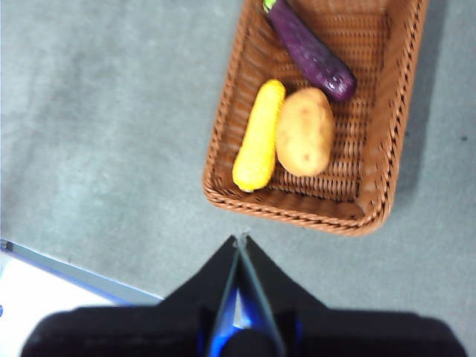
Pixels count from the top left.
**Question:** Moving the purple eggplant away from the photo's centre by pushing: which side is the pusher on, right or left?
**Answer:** left

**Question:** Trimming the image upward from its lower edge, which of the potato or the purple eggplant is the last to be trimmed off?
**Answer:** the purple eggplant

